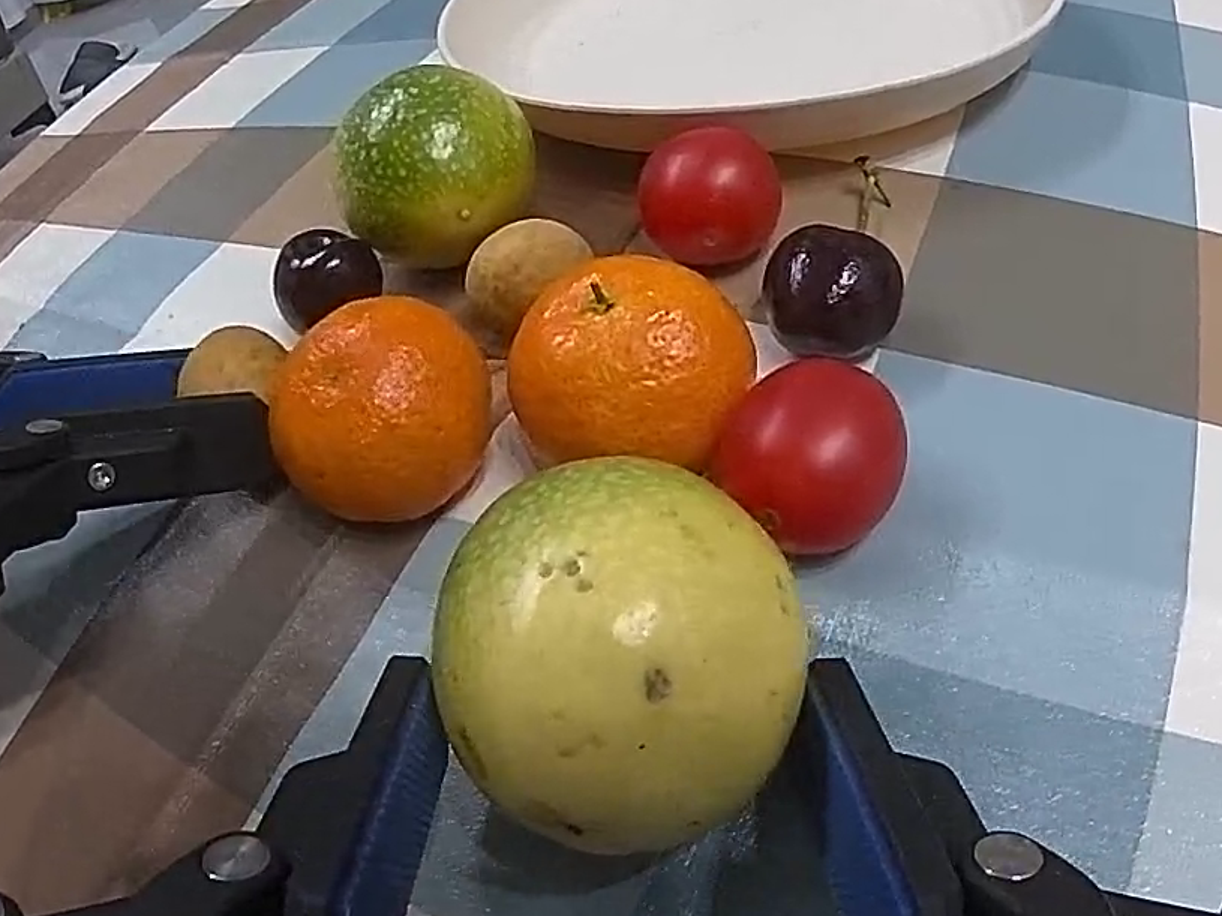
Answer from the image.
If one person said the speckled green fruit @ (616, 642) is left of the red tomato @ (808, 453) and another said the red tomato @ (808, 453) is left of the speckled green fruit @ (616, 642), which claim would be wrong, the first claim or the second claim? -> the second claim
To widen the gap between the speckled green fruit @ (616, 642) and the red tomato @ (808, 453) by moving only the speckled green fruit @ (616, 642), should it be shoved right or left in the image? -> left
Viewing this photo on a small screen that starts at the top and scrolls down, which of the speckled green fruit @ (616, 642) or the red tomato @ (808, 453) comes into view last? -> the speckled green fruit
